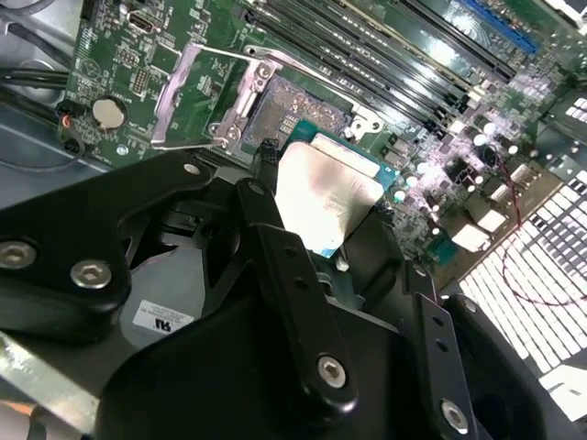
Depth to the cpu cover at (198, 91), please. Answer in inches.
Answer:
approximately 9.3 inches
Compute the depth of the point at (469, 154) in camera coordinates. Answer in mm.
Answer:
approximately 259 millimeters
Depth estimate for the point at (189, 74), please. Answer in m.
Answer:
approximately 0.230 meters
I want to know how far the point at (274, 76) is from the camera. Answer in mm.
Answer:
approximately 226 millimeters
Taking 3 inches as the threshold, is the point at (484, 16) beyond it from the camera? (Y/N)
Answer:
Y
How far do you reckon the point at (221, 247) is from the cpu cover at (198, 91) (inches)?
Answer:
approximately 6.4 inches
